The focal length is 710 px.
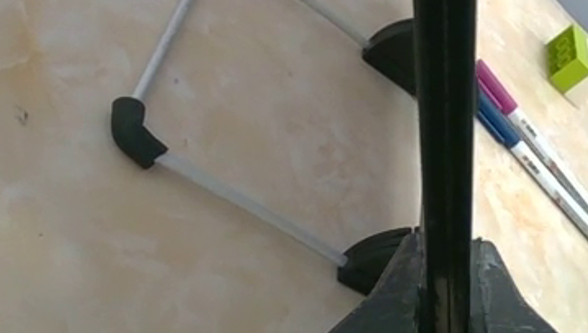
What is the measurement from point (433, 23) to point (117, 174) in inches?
7.69

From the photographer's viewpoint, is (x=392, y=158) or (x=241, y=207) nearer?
(x=241, y=207)

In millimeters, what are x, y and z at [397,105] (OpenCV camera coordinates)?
(57, -33, 386)

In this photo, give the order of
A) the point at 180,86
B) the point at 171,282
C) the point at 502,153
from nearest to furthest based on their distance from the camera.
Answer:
1. the point at 171,282
2. the point at 180,86
3. the point at 502,153

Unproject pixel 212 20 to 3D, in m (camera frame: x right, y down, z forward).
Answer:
(-0.034, -0.064, 0.327)

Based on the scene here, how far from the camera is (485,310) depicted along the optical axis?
8.7cm

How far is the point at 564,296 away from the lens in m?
0.39

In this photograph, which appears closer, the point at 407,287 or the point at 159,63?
the point at 407,287

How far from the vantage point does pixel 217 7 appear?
0.34 m

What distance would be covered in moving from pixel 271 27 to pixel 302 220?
11.1 cm

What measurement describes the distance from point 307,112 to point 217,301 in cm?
11.6

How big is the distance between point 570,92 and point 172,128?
40.5cm

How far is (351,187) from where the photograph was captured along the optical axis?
0.32 meters

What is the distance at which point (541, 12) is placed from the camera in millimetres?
664

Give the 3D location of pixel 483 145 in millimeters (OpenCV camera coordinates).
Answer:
(118, -13, 427)

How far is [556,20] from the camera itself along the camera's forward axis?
2.210 ft

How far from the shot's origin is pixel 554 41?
0.61m

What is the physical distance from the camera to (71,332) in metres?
0.21

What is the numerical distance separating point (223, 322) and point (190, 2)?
0.492 ft

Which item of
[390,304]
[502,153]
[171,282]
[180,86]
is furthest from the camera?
[502,153]

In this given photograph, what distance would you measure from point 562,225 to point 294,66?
8.35 inches

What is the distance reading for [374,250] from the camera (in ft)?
0.93
